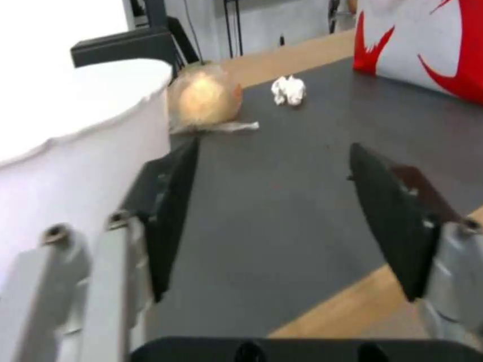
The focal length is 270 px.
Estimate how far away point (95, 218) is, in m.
0.185
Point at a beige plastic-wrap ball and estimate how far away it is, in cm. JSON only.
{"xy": [204, 97], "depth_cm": 37.9}
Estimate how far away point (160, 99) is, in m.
0.229
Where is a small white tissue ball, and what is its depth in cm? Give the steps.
Pixel: (289, 91)
Edge pixels: (272, 93), (306, 89)
Apparent size = √((306 - 272)² + (93 - 89)²) = 34 px
Actual size ≈ 5.4 cm
Distance from the camera = focal length · actual size / apparent size = 270 · 5.4 / 34 = 42.9 cm
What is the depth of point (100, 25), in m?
0.674
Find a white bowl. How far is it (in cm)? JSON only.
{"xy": [55, 148], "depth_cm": 15.3}
